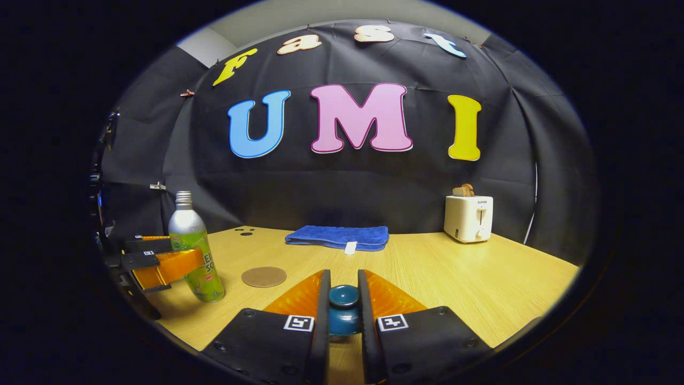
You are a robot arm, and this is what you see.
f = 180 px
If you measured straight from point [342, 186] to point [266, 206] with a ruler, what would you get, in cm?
36.5 centimetres
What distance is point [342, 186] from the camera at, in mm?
664 millimetres
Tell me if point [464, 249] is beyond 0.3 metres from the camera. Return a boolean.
true
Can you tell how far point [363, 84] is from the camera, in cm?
53.4 centimetres
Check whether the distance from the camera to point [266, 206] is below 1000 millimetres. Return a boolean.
true
